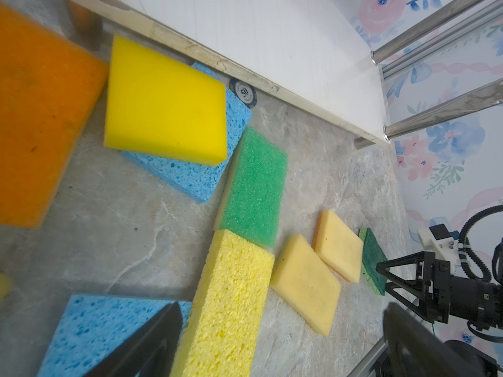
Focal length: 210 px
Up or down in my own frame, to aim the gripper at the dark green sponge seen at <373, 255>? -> Down.
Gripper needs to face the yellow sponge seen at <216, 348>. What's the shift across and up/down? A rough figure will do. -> 5 centimeters left / 9 centimeters down.
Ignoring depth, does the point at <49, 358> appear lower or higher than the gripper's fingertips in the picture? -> Lower.
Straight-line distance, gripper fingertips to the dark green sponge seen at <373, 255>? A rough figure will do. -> 38 centimeters.
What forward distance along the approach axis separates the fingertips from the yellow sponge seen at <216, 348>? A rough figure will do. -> 4 centimeters.
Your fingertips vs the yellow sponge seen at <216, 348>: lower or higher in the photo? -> Higher.
